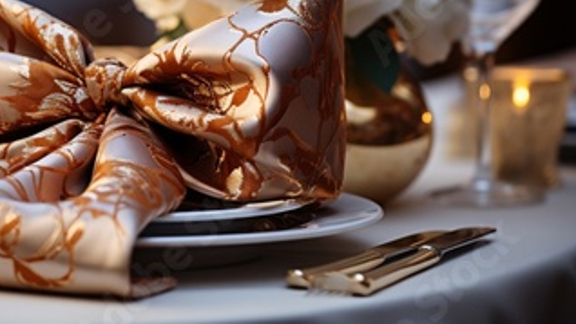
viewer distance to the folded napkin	98.7 centimeters
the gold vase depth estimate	117.7 centimeters
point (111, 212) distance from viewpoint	90.6 centimeters
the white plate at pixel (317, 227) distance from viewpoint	97.4 centimeters
